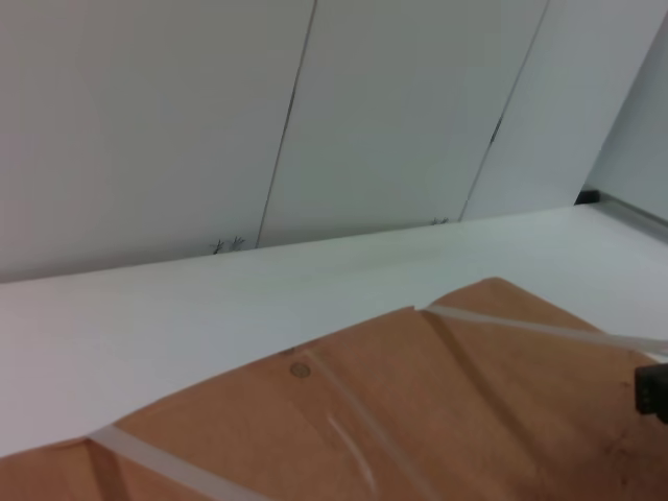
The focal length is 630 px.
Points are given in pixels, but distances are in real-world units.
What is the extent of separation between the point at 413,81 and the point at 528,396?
43.5 centimetres

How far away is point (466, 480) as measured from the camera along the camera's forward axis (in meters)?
0.50

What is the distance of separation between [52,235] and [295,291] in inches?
10.41

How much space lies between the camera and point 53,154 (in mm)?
605

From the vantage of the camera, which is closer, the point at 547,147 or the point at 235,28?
the point at 235,28

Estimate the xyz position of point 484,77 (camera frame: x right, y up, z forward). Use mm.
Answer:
(228, 255, 926)

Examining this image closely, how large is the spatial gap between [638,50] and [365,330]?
2.823ft

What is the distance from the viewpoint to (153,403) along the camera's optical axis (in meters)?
0.50

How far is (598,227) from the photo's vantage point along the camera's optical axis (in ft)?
3.97

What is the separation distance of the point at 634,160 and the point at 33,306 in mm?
1150

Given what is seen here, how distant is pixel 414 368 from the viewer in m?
0.62

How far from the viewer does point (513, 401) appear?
608 millimetres

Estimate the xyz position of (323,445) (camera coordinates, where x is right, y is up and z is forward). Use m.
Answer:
(-0.003, -0.149, 0.497)

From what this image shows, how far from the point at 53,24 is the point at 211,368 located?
1.078ft

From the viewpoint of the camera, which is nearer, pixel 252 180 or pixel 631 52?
pixel 252 180

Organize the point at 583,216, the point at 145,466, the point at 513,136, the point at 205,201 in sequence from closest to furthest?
the point at 145,466 < the point at 205,201 < the point at 513,136 < the point at 583,216

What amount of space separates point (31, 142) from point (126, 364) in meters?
0.22

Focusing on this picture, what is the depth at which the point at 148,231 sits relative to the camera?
28.10 inches

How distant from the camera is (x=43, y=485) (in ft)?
1.35

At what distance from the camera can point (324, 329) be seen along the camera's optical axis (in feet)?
2.22

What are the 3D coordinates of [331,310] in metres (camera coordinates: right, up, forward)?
(0.005, -0.065, 0.716)

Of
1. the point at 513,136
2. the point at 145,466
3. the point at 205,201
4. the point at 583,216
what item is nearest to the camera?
the point at 145,466
